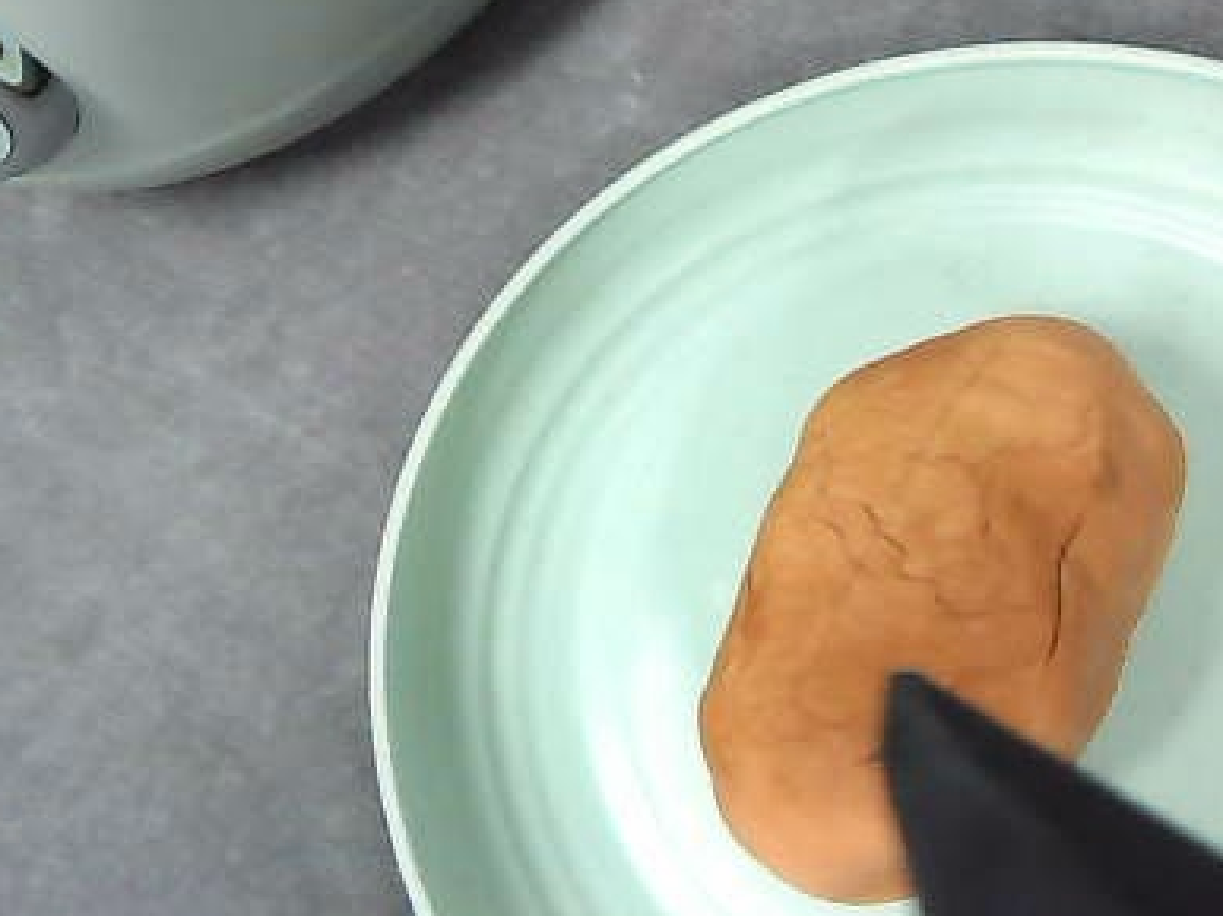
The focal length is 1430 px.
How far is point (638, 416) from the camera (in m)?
0.271
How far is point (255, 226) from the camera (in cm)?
32.7
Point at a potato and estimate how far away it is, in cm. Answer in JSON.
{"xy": [971, 511], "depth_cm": 19.5}
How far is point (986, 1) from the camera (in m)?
0.275
